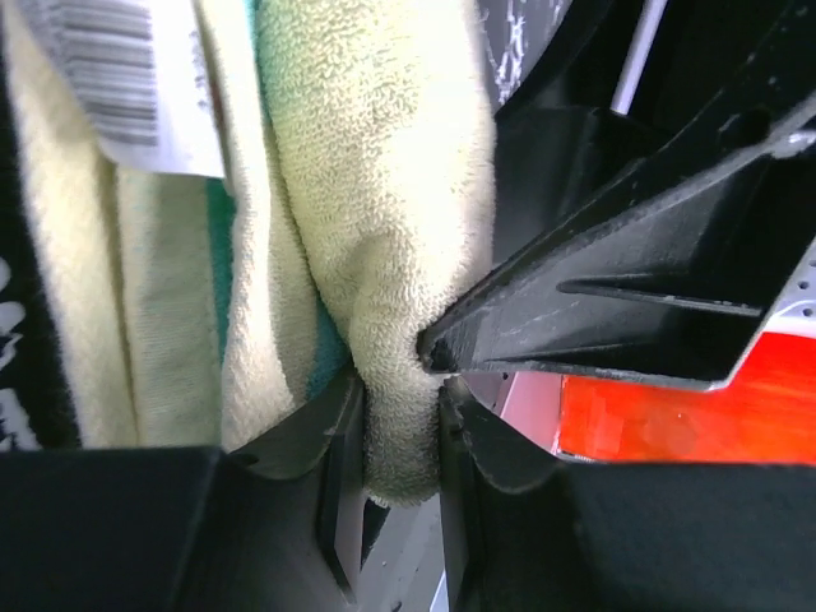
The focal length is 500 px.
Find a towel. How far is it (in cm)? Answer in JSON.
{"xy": [378, 105], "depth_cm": 10.6}
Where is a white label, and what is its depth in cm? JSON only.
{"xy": [129, 56], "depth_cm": 8.0}
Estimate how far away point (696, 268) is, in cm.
12.4
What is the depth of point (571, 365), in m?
0.12
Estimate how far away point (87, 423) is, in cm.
9.2
